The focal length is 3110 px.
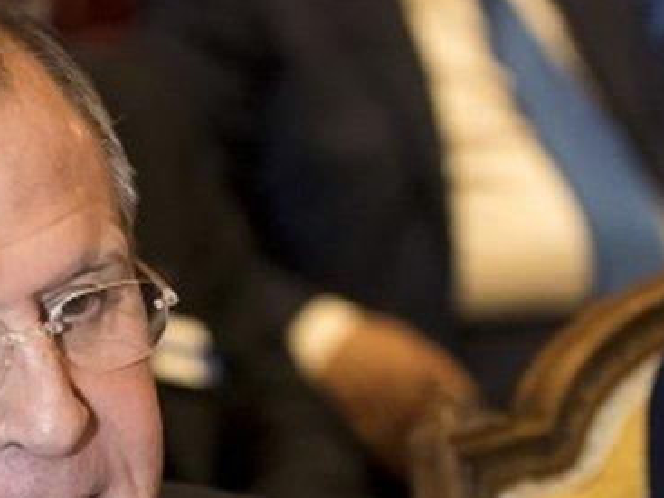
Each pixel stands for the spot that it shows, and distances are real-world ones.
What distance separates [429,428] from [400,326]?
5.25 ft

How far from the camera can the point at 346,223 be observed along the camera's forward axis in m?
4.39

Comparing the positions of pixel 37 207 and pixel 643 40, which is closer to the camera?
pixel 37 207

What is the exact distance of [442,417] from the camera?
264 centimetres

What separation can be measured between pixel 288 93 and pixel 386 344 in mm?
470

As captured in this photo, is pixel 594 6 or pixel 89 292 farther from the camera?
pixel 594 6

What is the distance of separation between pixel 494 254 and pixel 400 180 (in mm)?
170

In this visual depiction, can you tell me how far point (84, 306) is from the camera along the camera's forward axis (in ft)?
6.81

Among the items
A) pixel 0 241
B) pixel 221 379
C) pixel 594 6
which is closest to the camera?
pixel 0 241

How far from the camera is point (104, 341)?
2.08 metres

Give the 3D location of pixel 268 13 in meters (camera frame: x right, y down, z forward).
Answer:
(-0.09, -0.34, 4.45)

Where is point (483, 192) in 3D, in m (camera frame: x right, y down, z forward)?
(0.22, -0.08, 4.46)

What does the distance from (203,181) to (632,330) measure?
1.19 m

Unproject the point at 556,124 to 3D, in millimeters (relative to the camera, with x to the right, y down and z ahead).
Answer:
(328, -183, 4540)

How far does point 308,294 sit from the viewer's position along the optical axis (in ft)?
13.8

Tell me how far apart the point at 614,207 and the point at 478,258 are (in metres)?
0.22

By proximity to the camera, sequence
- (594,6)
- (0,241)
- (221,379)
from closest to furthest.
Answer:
(0,241)
(221,379)
(594,6)

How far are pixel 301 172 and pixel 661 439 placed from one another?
188 cm

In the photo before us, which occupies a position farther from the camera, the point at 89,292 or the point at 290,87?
the point at 290,87

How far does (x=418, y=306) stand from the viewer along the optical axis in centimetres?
436

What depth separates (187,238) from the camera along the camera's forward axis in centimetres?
378

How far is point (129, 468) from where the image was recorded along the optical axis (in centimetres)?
209

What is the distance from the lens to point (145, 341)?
2.11m
